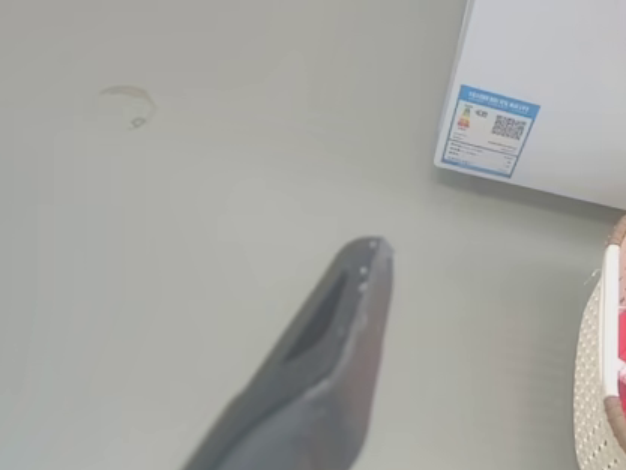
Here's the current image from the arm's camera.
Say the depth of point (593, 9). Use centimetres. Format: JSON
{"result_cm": 48.7}
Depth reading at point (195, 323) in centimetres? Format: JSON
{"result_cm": 65.4}
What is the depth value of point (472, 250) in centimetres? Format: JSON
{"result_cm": 68.8}
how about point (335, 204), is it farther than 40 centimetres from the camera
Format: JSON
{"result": true}
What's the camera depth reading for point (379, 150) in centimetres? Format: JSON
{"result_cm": 74.8}
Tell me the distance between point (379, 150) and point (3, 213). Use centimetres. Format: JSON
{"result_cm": 31.8}
